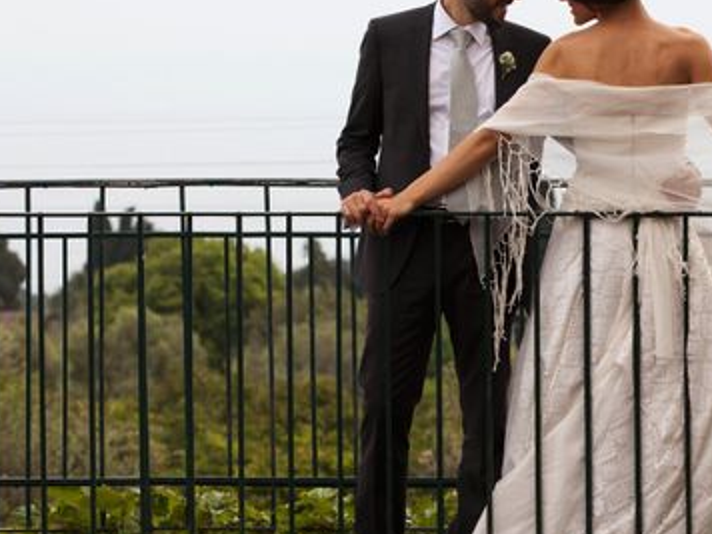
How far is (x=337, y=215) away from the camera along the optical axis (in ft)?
25.9

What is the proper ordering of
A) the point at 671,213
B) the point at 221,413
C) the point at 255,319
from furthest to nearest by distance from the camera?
the point at 255,319 → the point at 221,413 → the point at 671,213

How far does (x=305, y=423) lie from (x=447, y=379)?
8.55 ft

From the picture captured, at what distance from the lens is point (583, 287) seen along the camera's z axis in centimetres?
733

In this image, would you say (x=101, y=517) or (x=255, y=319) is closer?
(x=101, y=517)

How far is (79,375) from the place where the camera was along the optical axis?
2250 inches

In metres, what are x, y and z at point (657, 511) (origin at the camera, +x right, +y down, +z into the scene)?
(0.84, 0.68, 7.34)

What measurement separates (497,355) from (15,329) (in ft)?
204

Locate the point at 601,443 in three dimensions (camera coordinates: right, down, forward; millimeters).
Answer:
(686, 493, 7373)

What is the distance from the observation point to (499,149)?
7.39 meters

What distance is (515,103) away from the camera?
24.0 ft

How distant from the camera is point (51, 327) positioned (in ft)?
255

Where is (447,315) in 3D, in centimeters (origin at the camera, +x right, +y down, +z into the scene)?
(27, 14, 772)

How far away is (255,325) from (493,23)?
6618cm

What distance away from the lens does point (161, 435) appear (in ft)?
181

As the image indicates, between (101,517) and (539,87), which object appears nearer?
(539,87)

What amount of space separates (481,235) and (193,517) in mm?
1155

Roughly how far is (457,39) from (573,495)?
1375mm

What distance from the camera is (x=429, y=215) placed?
24.3 ft

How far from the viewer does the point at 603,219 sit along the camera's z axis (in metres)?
7.32

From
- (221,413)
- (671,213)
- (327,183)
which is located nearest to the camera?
(671,213)

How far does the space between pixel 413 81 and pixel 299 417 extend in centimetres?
3793

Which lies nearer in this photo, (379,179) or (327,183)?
(379,179)
